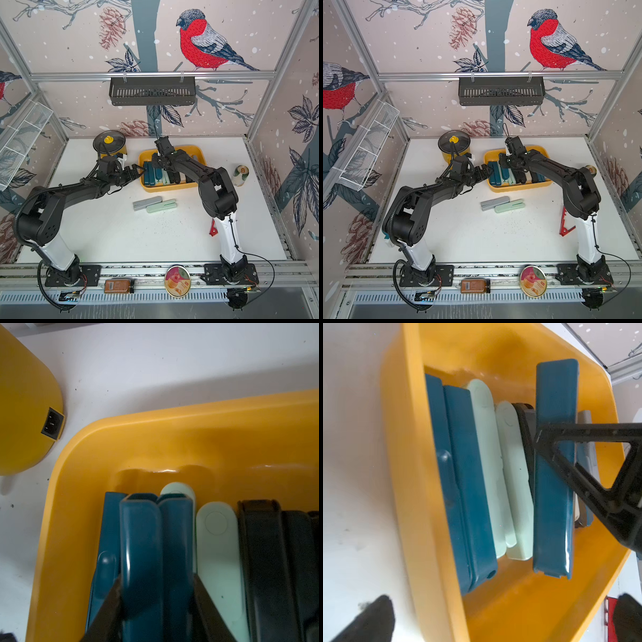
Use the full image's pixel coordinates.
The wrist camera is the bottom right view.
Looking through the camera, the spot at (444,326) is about 17 centimetres away.
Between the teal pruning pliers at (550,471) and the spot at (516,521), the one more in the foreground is the teal pruning pliers at (550,471).
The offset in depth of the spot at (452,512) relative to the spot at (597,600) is -6 centimetres.
